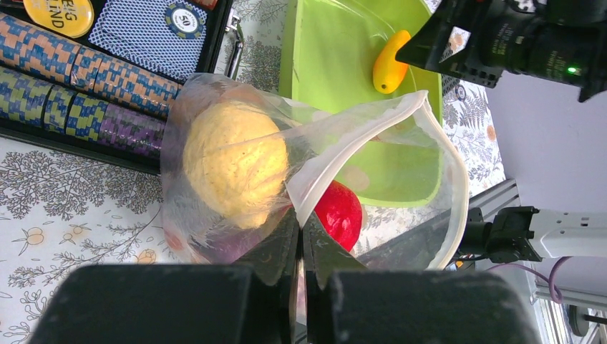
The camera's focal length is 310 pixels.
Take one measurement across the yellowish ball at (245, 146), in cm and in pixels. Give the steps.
Real size ~ 7.3 cm
Endpoints: (207, 204), (267, 114)
Apparent size = sqrt((267 - 207)**2 + (204 - 114)**2) = 108 px
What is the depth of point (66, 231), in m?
0.282
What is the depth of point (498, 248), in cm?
51.4
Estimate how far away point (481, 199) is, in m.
0.692
